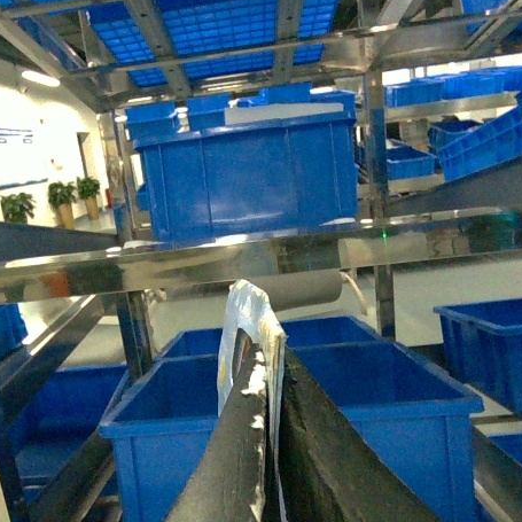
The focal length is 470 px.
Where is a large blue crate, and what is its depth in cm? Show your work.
Location: (279, 172)
Edges: (148, 190), (353, 165)
Apparent span = √((353 − 148)² + (190 − 165)²) = 207 px
Real span ≈ 32.6 cm
Distance = focal length × real span / apparent span = 470 × 32.6 / 207 = 74.0 cm
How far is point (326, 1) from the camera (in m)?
0.79
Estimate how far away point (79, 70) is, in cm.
88.4
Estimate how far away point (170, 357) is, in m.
1.03
